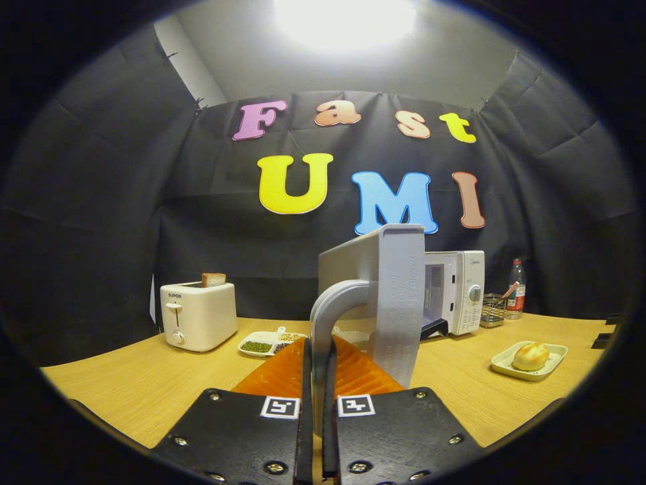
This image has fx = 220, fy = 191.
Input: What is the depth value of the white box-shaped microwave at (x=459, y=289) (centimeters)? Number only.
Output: 42.4
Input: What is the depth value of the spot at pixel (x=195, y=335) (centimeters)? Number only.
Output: 36.3
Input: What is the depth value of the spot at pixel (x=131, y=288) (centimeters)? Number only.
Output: 56.8
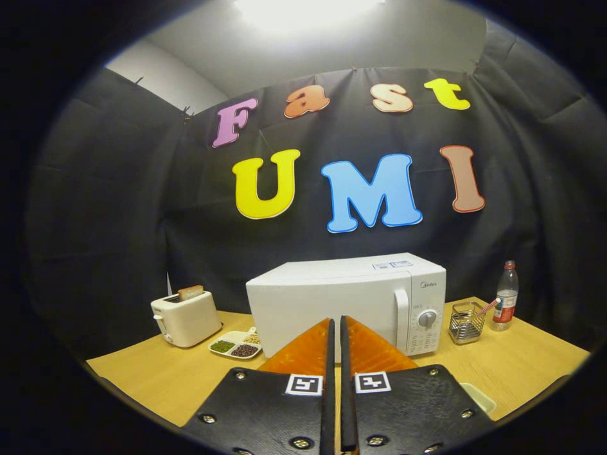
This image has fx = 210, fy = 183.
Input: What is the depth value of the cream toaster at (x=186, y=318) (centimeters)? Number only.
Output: 48.3
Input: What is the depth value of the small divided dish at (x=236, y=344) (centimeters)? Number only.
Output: 49.3
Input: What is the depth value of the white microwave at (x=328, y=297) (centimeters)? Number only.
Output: 36.6
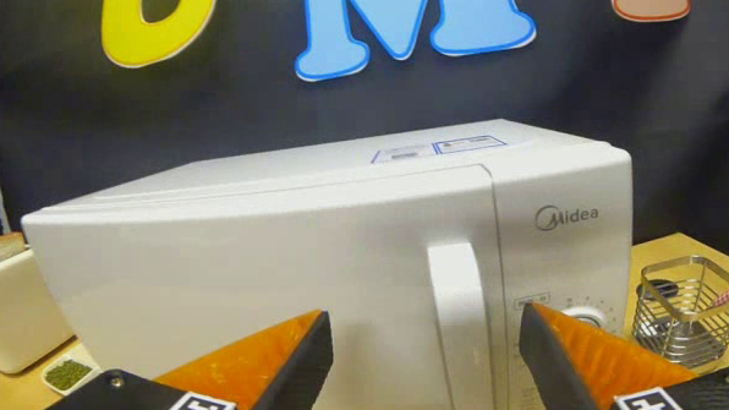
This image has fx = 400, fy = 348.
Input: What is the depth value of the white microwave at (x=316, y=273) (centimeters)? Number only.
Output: 18.6
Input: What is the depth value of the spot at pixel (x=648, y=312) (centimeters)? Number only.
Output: 27.1
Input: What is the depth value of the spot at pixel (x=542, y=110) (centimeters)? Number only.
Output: 46.3
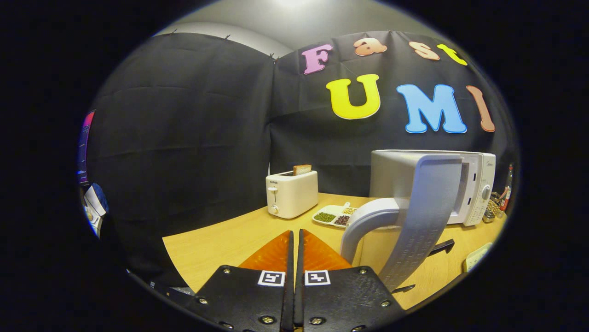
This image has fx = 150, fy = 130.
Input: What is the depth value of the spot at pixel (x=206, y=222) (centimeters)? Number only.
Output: 66.1
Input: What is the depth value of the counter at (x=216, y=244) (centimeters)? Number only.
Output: 32.7
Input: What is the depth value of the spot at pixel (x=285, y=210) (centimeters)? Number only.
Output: 48.5
